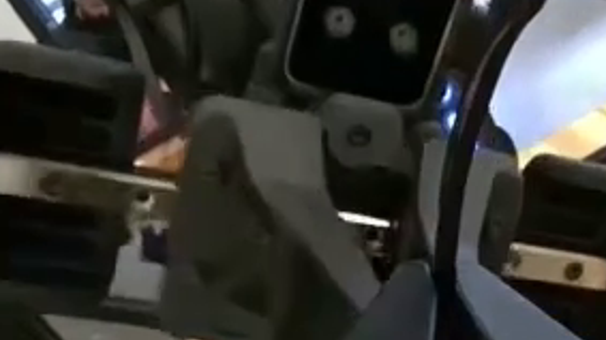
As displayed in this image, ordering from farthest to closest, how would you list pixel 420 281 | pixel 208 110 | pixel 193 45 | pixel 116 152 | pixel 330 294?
pixel 193 45, pixel 116 152, pixel 208 110, pixel 330 294, pixel 420 281

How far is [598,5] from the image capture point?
133.32 inches

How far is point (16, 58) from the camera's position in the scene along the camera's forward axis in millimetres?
166

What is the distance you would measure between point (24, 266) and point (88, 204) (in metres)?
0.024

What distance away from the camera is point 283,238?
14.2cm

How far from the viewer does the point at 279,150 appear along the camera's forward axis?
6.21 inches

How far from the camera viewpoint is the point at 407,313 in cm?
8.6

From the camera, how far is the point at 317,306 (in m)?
0.127

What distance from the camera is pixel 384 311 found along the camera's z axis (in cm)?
8.8

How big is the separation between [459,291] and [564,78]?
3.056 m

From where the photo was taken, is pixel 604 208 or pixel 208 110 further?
pixel 604 208

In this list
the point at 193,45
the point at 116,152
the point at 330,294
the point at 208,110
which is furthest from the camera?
the point at 193,45

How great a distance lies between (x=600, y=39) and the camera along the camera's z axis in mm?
3040

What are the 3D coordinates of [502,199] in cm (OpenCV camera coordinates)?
(5.0, 0.7, 17.0)

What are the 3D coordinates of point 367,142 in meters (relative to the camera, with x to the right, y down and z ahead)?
(0.018, -0.008, 0.190)

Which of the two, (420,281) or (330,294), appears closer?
(420,281)

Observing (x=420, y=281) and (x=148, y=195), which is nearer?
(x=420, y=281)

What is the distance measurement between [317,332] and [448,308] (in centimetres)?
4.0

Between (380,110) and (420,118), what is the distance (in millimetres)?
14

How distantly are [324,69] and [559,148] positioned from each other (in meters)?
0.661

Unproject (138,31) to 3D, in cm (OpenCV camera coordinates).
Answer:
(-5.5, -4.7, 24.6)

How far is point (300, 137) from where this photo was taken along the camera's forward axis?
162mm

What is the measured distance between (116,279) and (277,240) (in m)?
0.060
